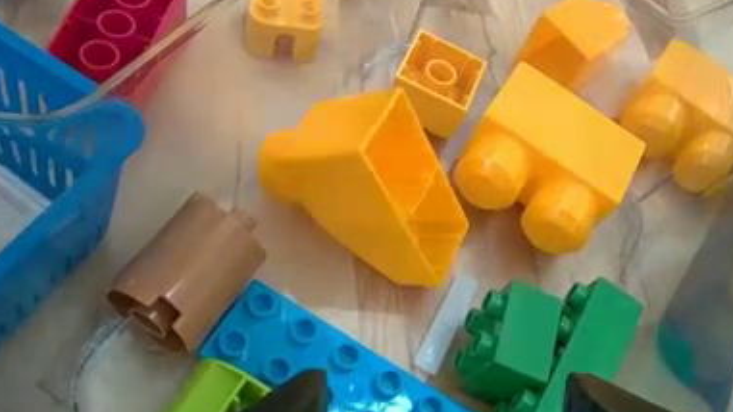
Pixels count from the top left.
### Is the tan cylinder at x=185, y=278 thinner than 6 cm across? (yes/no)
yes

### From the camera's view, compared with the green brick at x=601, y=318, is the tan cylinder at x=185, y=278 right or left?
left

